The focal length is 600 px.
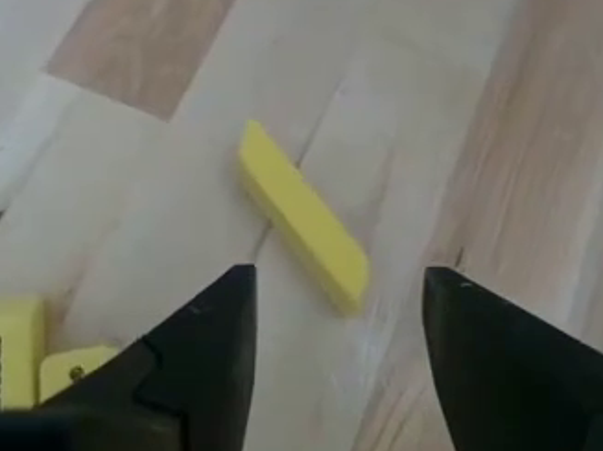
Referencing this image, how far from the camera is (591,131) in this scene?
0.620ft

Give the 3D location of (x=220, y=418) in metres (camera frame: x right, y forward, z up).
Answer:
(-0.010, 0.076, -0.024)

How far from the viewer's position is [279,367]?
0.550ft

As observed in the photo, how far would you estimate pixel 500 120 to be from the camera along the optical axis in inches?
7.45

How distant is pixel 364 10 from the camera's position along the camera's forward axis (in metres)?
0.20

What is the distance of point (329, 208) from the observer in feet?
0.59

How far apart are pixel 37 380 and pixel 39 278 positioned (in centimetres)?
3.0

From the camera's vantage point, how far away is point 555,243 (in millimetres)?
179

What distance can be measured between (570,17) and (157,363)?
19.0cm

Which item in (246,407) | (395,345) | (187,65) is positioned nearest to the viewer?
(246,407)

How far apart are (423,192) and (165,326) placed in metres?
0.12

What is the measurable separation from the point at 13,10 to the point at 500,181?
0.555 feet

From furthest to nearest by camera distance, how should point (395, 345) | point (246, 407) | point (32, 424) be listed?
point (395, 345) > point (246, 407) > point (32, 424)

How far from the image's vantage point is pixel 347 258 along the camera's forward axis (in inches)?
6.44

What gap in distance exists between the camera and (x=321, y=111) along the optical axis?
0.618ft

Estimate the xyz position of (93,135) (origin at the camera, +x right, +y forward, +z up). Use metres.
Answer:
(-0.065, 0.184, 0.028)

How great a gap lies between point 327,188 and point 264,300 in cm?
3.9

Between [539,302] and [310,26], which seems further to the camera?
[310,26]

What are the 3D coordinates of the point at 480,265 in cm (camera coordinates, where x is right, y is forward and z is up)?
(5.2, 17.7, -1.2)

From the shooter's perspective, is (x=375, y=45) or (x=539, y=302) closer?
(x=539, y=302)

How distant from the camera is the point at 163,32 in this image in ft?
0.64

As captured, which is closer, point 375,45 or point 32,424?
point 32,424
